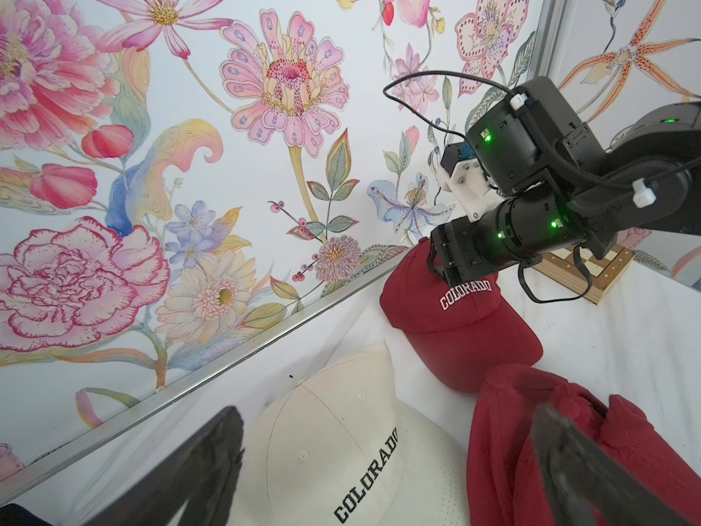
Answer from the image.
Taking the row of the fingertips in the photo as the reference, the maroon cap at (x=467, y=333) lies above it.
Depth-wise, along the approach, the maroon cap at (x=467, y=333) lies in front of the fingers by 9.5 inches.
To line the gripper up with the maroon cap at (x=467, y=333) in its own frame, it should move 4.1 inches right and 6.8 inches down.
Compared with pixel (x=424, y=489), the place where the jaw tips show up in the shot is higher.
